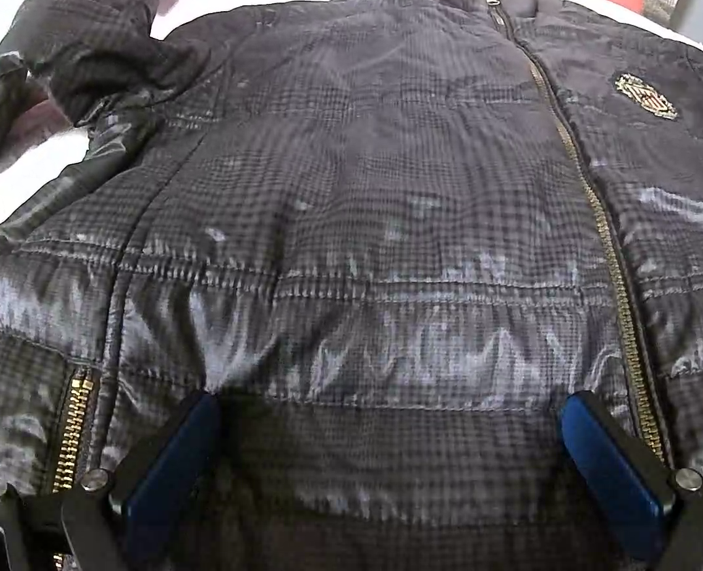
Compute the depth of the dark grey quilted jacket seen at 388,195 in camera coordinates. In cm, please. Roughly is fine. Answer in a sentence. The camera is separated from the dark grey quilted jacket seen at 388,195 by 14 centimetres.
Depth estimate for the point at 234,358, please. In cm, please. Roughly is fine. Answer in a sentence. The z-distance from the camera to the point at 234,358 is 11 centimetres.
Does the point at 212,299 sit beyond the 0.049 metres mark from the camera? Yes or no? yes
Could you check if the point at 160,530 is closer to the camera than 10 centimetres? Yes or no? yes
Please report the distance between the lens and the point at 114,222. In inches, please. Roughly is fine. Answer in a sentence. The camera is separated from the point at 114,222 by 5 inches.
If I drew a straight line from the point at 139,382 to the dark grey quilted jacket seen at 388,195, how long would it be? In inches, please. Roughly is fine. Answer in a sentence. The direct distance between the point at 139,382 and the dark grey quilted jacket seen at 388,195 works out to 4 inches.
